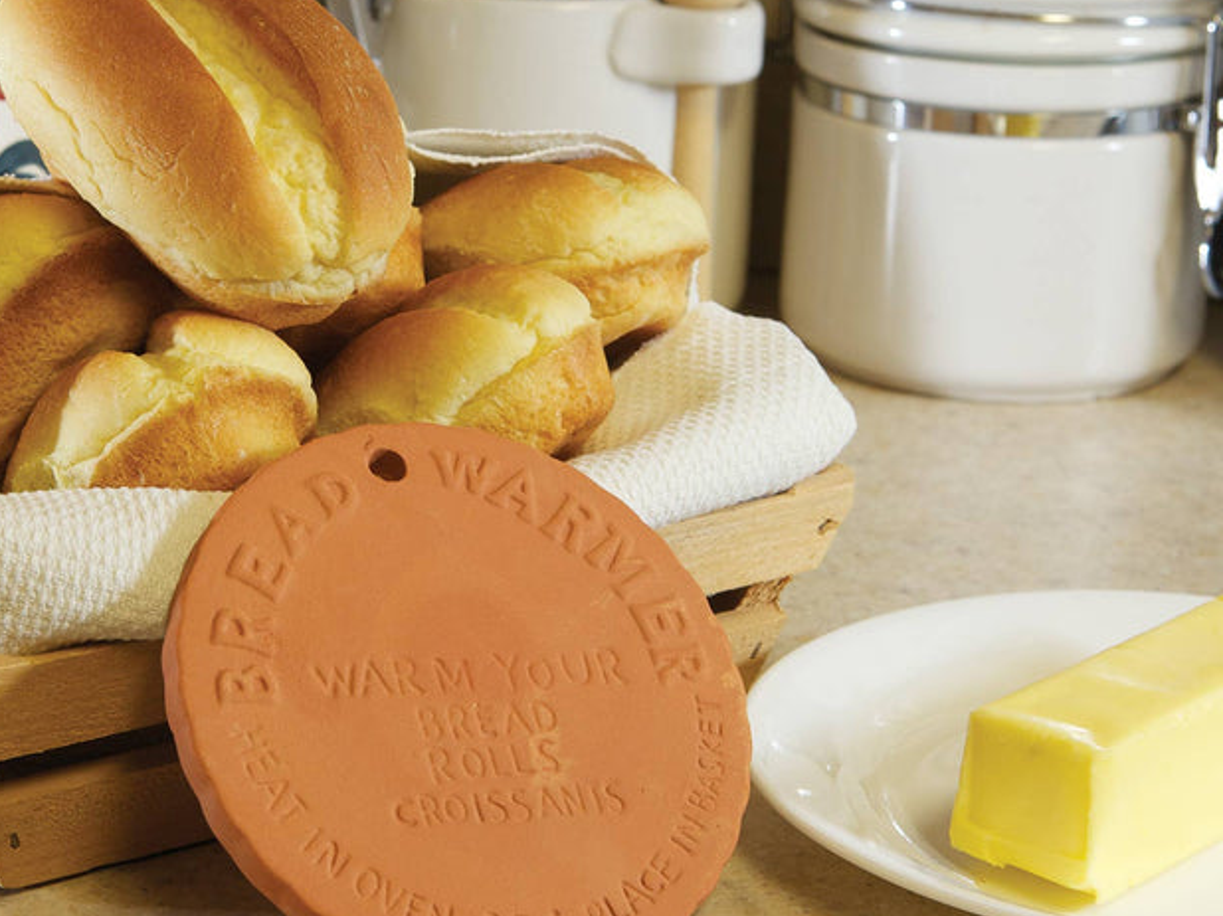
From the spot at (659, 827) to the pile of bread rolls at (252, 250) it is 148mm.
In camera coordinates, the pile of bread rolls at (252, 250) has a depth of 688mm.
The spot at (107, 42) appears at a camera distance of 693mm.
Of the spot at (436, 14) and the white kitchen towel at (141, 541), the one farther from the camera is the spot at (436, 14).
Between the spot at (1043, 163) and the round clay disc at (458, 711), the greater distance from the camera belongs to the spot at (1043, 163).
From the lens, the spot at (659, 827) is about 664mm away.
